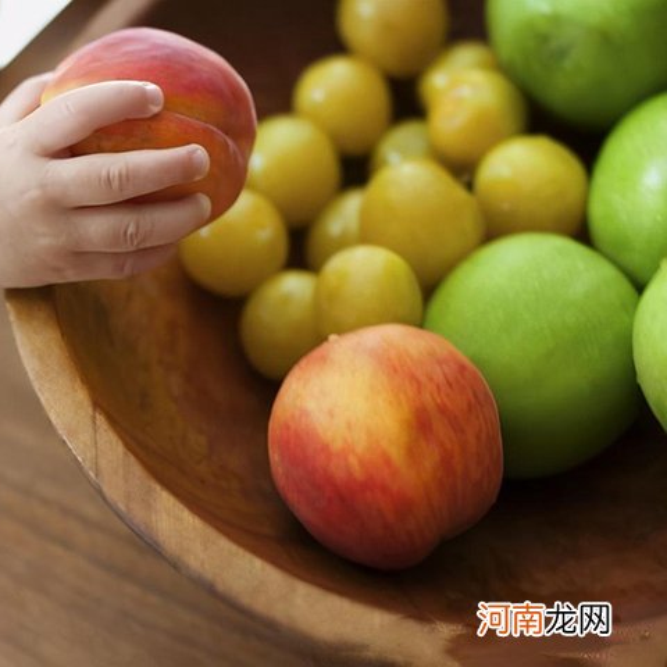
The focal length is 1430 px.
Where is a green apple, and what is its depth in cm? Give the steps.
Location: (546, 345)
Edge pixels: (505, 236), (588, 456)
Apparent size = √((588 - 505)² + (456 - 236)²) = 235 px
True size ≈ 7.0 cm
Depth = focal length × true size / apparent size = 1430 × 7.0 / 235 = 42.6 cm
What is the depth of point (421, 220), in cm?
45.9
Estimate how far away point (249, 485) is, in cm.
43.1
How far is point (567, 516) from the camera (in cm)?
42.3
